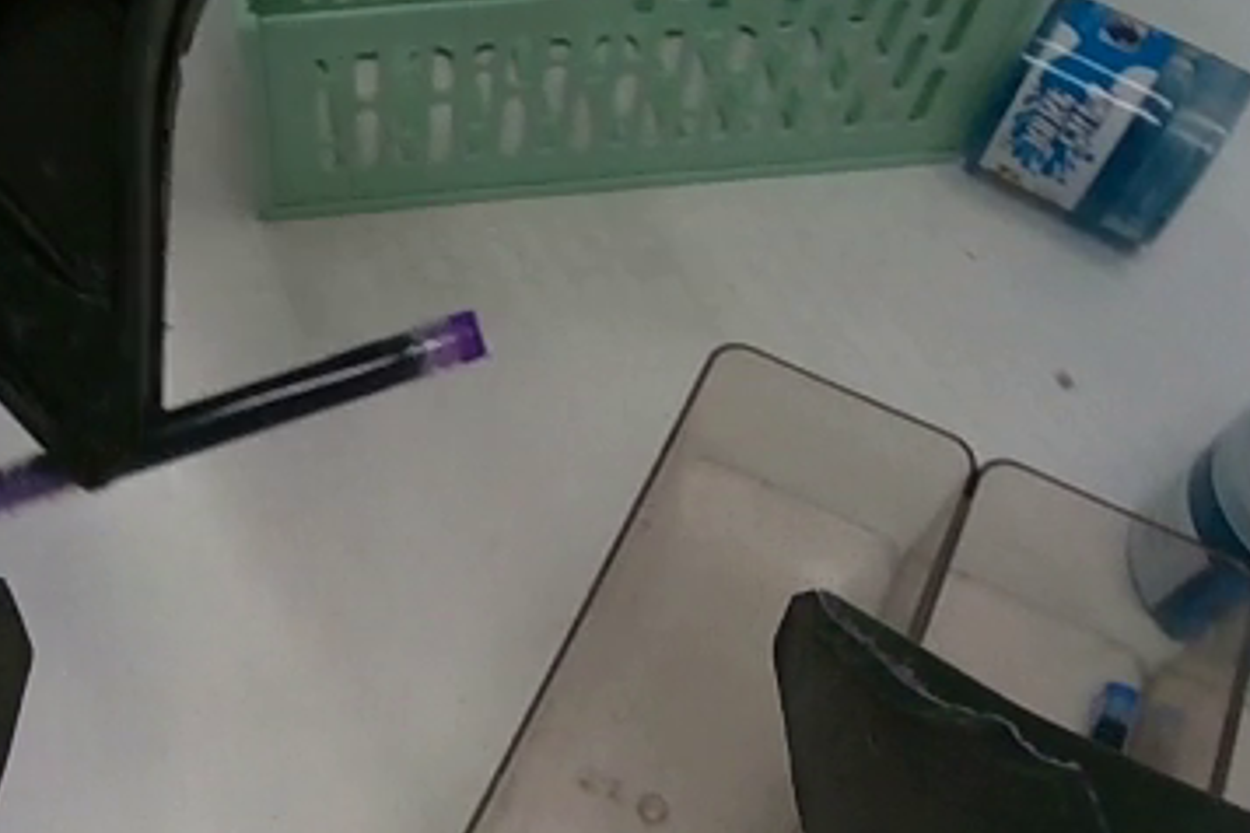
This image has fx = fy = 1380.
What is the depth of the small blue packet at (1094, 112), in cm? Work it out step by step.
Real size ≈ 6.7 cm
Endpoints: (1017, 71), (1202, 170)
Apparent size = √((1202 - 1017)² + (170 - 71)²) = 210 px
Distance = focal length · real size / apparent size = 1380 · 6.7 / 210 = 44.0 cm
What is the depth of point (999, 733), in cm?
10.2
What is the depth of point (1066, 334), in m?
0.47
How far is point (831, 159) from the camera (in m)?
0.49
